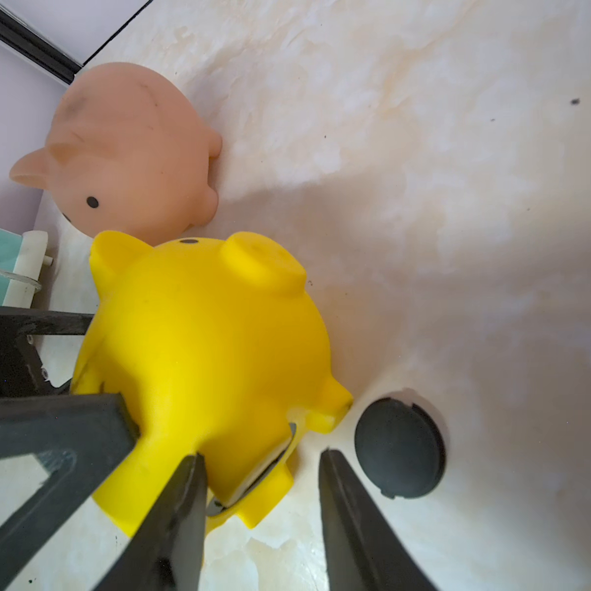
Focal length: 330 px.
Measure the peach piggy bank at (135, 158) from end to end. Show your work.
Real span ≈ 11.1 cm
Endpoints: (82, 231), (183, 95)
Span in the image = sqrt((183 - 82)^2 + (231 - 95)^2) = 169 px
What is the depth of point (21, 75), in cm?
57.6
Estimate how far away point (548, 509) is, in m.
0.109
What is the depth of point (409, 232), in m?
0.159
